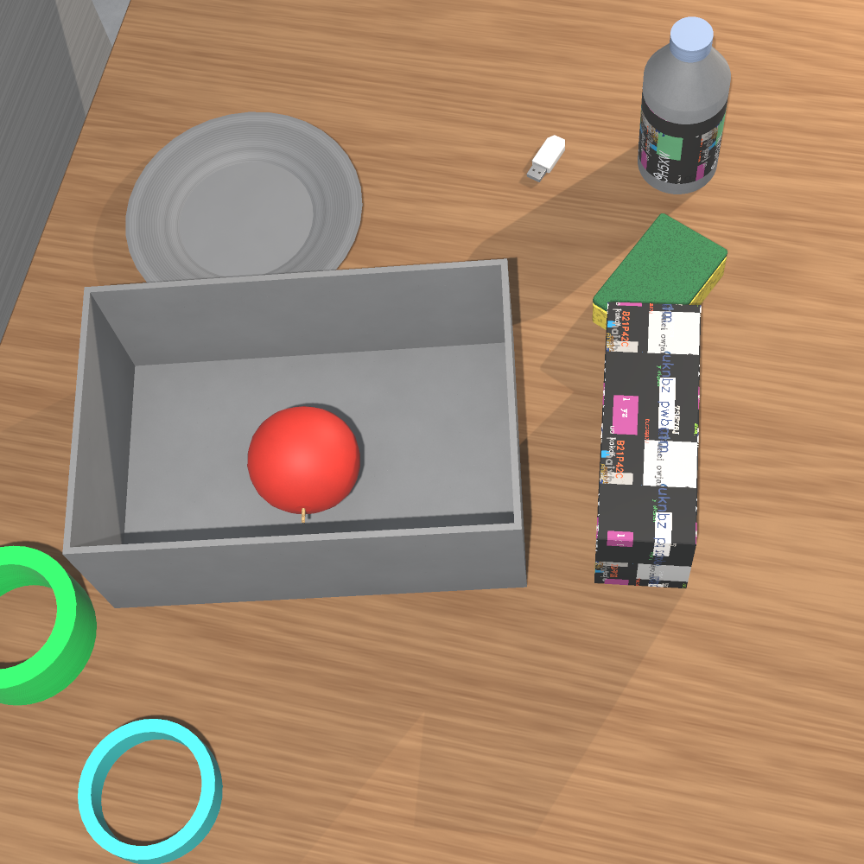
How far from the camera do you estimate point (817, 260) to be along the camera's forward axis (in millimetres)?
1131

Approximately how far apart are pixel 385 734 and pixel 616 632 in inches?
6.93

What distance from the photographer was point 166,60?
1.265 m

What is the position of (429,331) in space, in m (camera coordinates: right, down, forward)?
(-0.002, -0.076, 1.103)

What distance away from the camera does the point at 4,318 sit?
62.23 inches

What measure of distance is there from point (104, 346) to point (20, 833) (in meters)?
0.346

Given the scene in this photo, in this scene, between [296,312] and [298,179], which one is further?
[298,179]

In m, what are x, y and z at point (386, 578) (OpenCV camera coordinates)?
(-0.032, 0.102, 1.020)

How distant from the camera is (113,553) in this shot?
95.8 cm

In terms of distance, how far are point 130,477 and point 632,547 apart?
388 mm

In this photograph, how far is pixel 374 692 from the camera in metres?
1.024

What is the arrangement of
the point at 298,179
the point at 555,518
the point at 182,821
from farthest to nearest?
1. the point at 298,179
2. the point at 555,518
3. the point at 182,821

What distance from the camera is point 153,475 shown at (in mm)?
1104

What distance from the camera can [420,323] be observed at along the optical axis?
1.092 metres

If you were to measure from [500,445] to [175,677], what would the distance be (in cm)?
28.9

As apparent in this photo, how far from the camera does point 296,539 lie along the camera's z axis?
3.107ft

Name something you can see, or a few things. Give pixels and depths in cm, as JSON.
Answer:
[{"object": "plate", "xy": [244, 201], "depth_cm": 119.5}, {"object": "bottle", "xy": [682, 110], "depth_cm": 106.7}]

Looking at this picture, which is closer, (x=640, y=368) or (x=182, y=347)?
(x=640, y=368)
